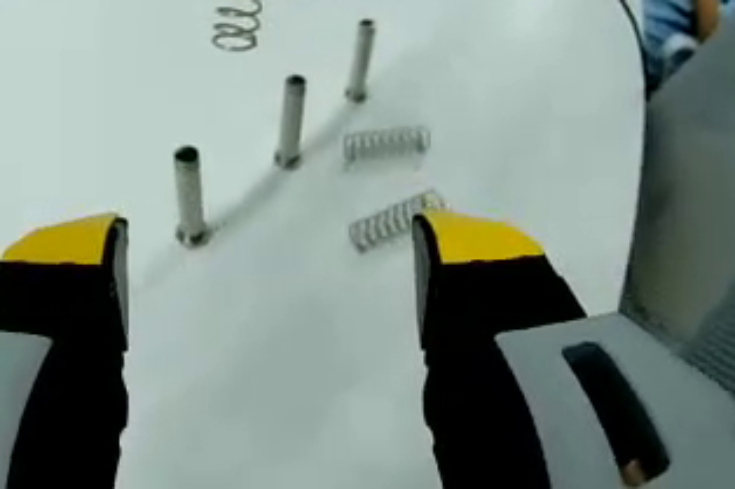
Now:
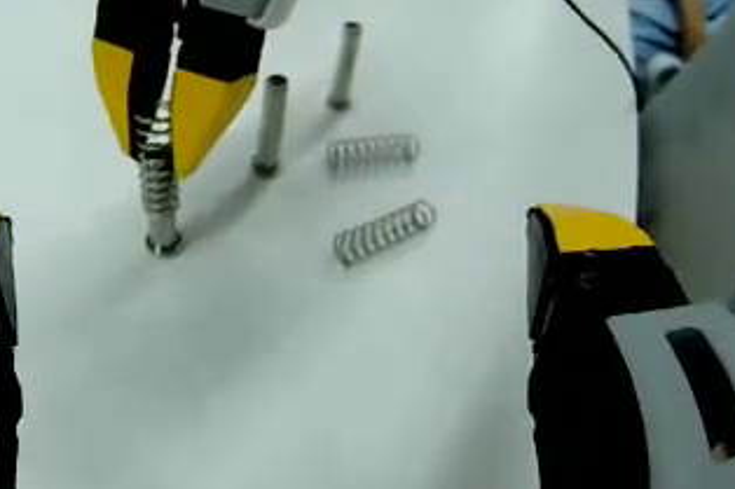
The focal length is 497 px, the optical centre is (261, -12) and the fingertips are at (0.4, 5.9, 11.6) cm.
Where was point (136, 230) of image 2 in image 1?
[167, 222]
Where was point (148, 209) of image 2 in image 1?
[180, 201]
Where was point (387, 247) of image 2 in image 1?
[399, 234]
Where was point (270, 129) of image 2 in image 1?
[290, 126]
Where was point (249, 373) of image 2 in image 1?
[270, 354]
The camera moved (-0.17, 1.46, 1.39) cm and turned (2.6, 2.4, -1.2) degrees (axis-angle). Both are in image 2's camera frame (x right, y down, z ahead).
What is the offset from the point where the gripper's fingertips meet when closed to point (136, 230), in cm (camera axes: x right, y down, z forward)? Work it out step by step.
Match in image 1: (167, 222)
Lens distortion: too large to triangulate
Estimated depth: about 21.1 cm
Right of the camera: about -5.9 cm
Down from the camera: about 11.5 cm
Offset = (right, down, depth) - fingertips = (-5.9, 11.5, 21.1) - (0.4, 5.9, 11.6) = (-6.3, 5.6, 9.5) cm
Would the fingertips close on that exact spot? no
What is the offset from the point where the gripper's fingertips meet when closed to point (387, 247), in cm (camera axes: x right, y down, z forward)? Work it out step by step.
Match in image 1: (399, 234)
Lens distortion: large, but it mostly cancels out here
With the camera's turn undone = (399, 234) rotated by (-2.6, -2.4, 1.2) degrees = (374, 263)
Shift in y = 263 - 247 = 16 px
Pixels from centre = 263 - (-12) = 275 px
Depth = (focal length * move down - pixels from centre * move ahead) / shift = (497 * 1.46 - 275 * 1.39) / 16 = (725.62 - 382.25) / 16 = 343.37 / 16 = 21.5 cm
Right of the camera: about 6.2 cm
Down from the camera: about 12.8 cm
Offset = (right, down, depth) - fingertips = (6.2, 12.8, 21.5) - (0.4, 5.9, 11.6) = (5.8, 6.9, 9.9) cm
Would the fingertips close on that exact spot? no
